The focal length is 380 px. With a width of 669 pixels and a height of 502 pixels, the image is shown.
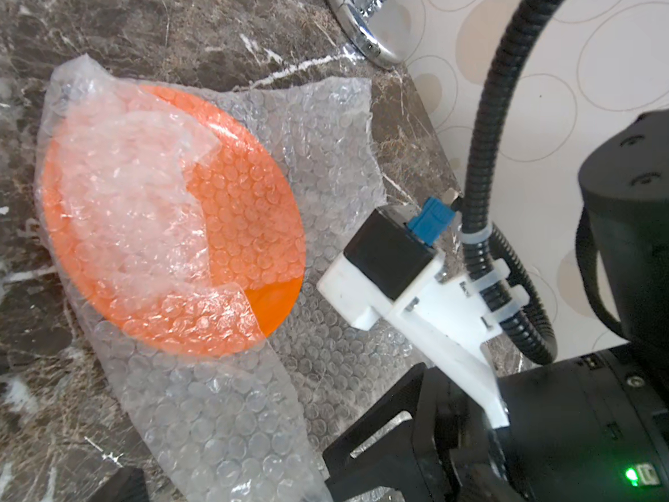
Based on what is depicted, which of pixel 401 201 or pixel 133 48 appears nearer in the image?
pixel 133 48

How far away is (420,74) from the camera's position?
62.9 cm

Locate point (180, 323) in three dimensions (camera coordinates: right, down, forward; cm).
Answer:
(-7.5, 3.3, 17.8)

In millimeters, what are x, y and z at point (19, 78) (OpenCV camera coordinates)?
(-160, -82, 184)

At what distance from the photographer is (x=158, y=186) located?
180 millimetres

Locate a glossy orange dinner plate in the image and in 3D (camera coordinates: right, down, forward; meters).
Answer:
(273,302), at (-0.039, 0.030, 0.231)

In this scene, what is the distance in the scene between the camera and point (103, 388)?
0.537 feet

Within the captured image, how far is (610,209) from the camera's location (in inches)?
4.54

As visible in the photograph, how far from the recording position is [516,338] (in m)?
0.166

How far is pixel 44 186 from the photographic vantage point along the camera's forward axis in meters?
0.156

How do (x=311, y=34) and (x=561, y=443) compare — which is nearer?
(x=561, y=443)

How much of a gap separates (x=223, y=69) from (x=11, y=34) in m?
0.134

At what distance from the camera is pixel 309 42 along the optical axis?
0.396 m

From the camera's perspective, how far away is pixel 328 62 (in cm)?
40.7

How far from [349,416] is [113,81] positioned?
0.234 metres

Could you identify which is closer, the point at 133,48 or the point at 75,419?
the point at 75,419

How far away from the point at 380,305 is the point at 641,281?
0.084 metres

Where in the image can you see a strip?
(232, 438)
